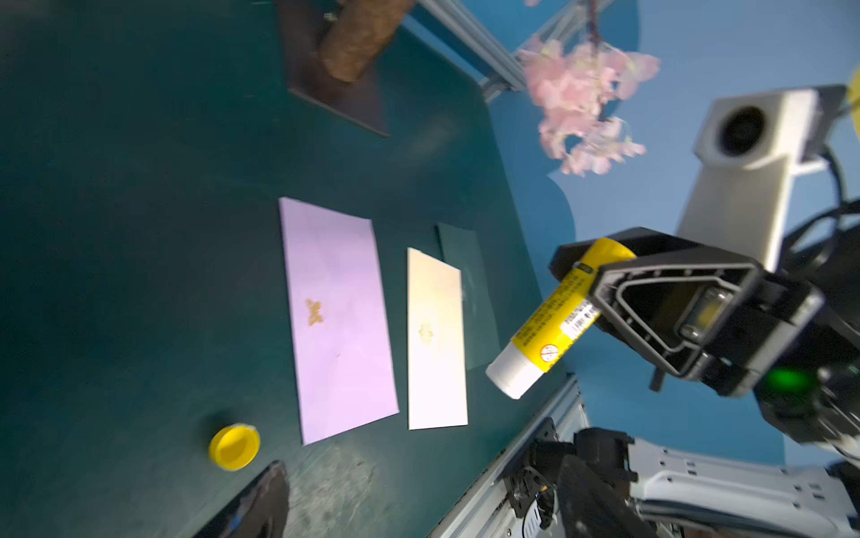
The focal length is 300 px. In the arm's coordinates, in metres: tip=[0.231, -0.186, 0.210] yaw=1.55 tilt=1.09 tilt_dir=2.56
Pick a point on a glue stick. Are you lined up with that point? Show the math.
Glue stick: at (565, 314)
Spot straight below the gripper: (242, 435)
Error right in the image ≈ 0.082 m
Error up in the image ≈ 0.057 m
Image right, in the arm's axes = (cos(yaw), sin(yaw)) = (cos(1.55), sin(1.55)) = (0.021, 1.000)
Image up, in the arm's axes = (-sin(yaw), cos(yaw)) = (-1.000, 0.021)
Move = error right × image right + error up × image up = 0.082 × (0.021, 1.000) + 0.057 × (-1.000, 0.021) = (-0.055, 0.083) m
Goal = tip + move = (0.231, -0.186) + (-0.055, 0.083) = (0.176, -0.103) m
Length of the move = √((-0.055)² + 0.083²) = 0.100 m
Lined up (within 0.02 m)? 0.100 ≥ 0.02, so no
